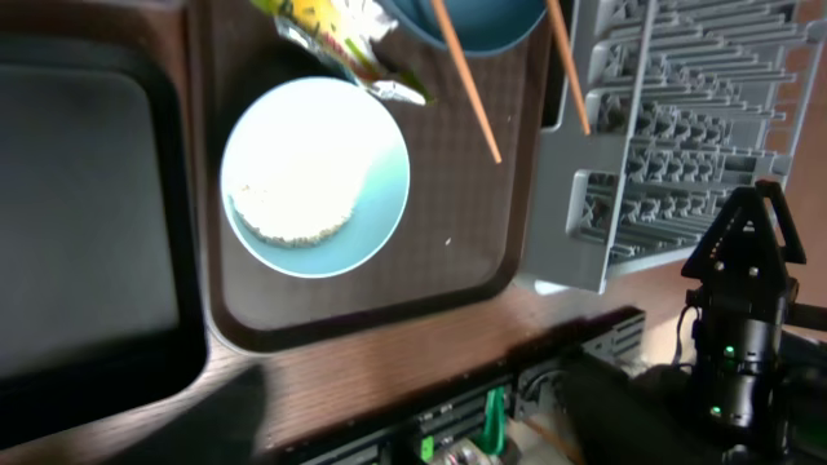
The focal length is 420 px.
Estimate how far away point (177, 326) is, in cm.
26.6
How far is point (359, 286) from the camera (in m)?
0.341
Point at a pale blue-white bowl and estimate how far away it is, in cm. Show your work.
Location: (317, 110)
Endpoints: (314, 78), (314, 277)
Span in the image = 277 - 78 = 199 px
Real span: about 12.5 cm
Depth = focal length * real span / span in the image = 420 * 12.5 / 199 = 26.4 cm
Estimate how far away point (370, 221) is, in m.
0.302
